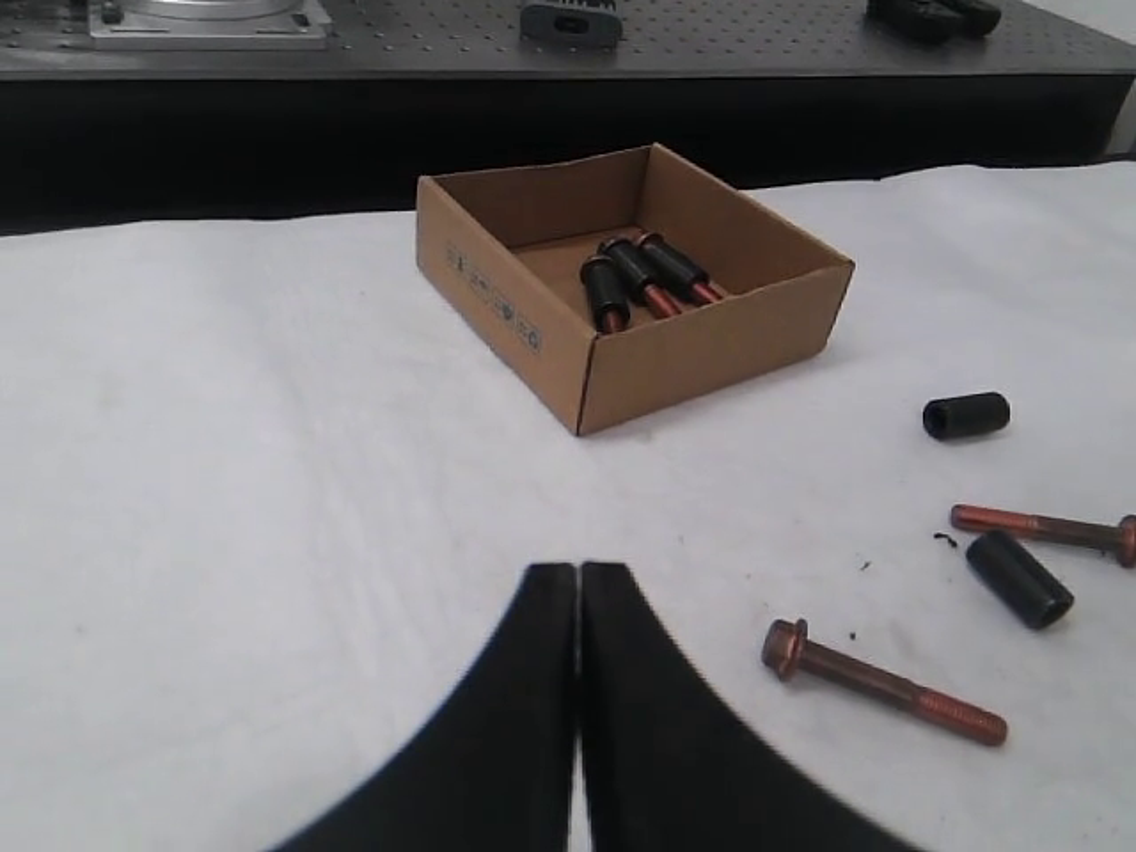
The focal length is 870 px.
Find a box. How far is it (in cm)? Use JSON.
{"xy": [622, 380], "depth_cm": 34.1}
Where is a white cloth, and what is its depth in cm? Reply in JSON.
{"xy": [281, 489], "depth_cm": 30.5}
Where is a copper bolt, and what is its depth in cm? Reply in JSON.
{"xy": [787, 652], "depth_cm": 26.6}
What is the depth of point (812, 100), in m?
0.616
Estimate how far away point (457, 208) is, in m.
0.383
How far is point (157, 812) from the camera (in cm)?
21.5
